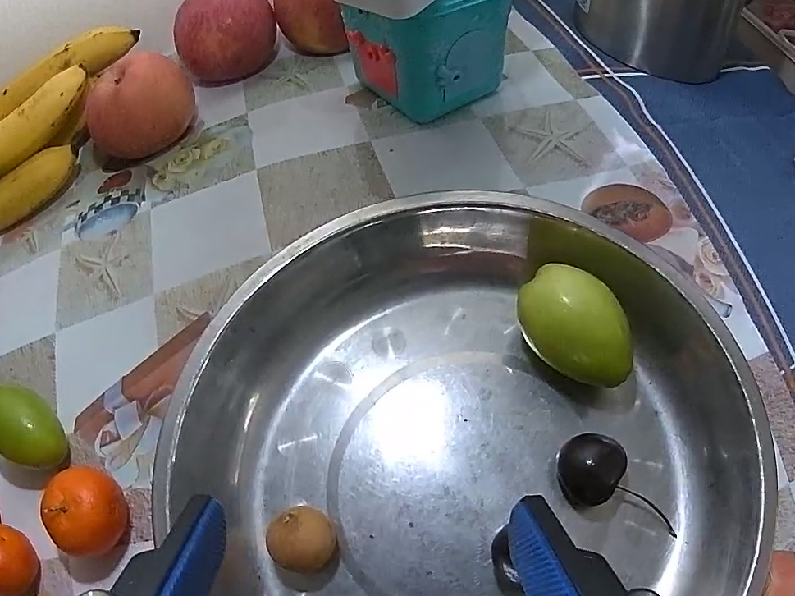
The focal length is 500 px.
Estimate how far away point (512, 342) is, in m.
0.206
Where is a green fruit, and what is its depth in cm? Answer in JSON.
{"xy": [573, 322], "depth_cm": 17.1}
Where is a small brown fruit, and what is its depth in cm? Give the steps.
Location: (299, 536)
Endpoints: (284, 510), (319, 569)
Apparent span = sqrt((319 - 284)**2 + (569 - 510)**2) = 69 px
Physical span ~ 2.4 cm
Distance = focal length * physical span / apparent span = 500 * 2.4 / 69 = 17.4 cm
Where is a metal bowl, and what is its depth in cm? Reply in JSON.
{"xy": [367, 381], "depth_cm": 20.9}
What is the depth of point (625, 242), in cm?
18.1
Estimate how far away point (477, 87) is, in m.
0.252
